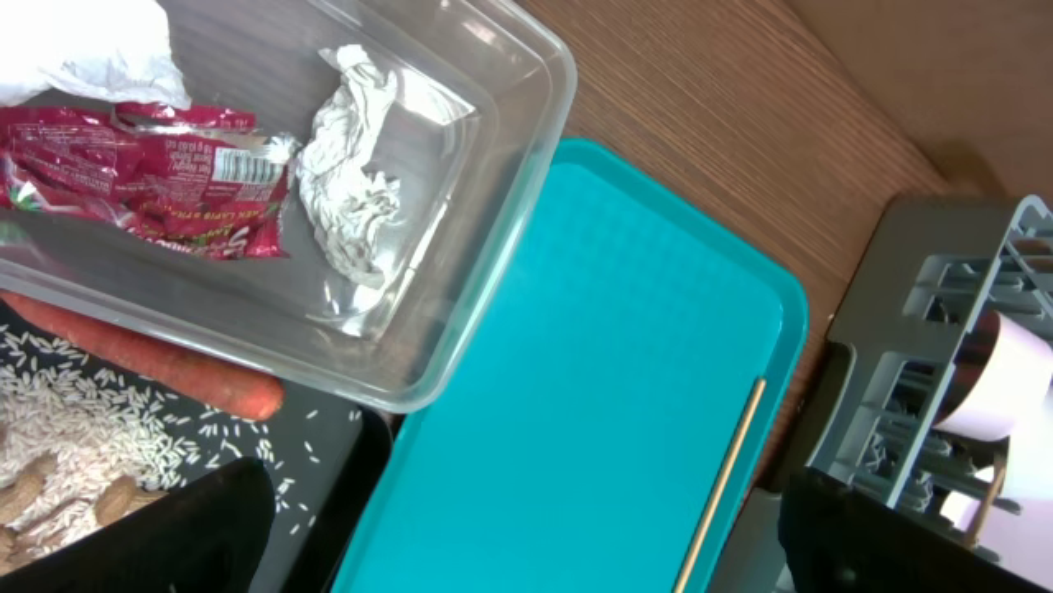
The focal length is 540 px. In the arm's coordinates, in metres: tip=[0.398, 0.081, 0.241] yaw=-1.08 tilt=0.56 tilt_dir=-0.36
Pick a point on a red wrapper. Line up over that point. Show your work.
Red wrapper: pixel (170, 178)
Where the gripper would land: (348, 316)
Offset right in the image ≈ -0.083 m
Offset up in the image ≈ 0.073 m
Image right, in the arm's axes = (cos(yaw), sin(yaw)) = (cos(-1.08), sin(-1.08)) = (0.471, -0.882)
Image up, in the arm's axes = (-sin(yaw), cos(yaw)) = (0.882, 0.471)
Move = offset right * image right + offset up * image up = -0.083 * (0.471, -0.882) + 0.073 * (0.882, 0.471) = (0.025, 0.108) m
Goal = tip + move = (0.398, 0.081) + (0.025, 0.108) = (0.423, 0.189) m
Length of the move = sqrt(0.025^2 + 0.108^2) = 0.111 m
Already lined up (within 0.02 m)? 0.111 >= 0.02, so no
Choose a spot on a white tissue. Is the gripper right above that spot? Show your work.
White tissue: pixel (86, 46)
Where the gripper would land: (348, 316)
Offset right in the image ≈ -0.112 m
Offset up in the image ≈ 0.128 m
Image right, in the arm's axes = (cos(yaw), sin(yaw)) = (cos(-1.08), sin(-1.08)) = (0.471, -0.882)
Image up, in the arm's axes = (-sin(yaw), cos(yaw)) = (0.882, 0.471)
Move = offset right * image right + offset up * image up = -0.112 * (0.471, -0.882) + 0.128 * (0.882, 0.471) = (0.060, 0.159) m
Goal = tip + move = (0.398, 0.081) + (0.060, 0.159) = (0.458, 0.240) m
Length of the move = sqrt(0.060^2 + 0.159^2) = 0.170 m
Lined up (within 0.02 m)? 0.170 >= 0.02, so no
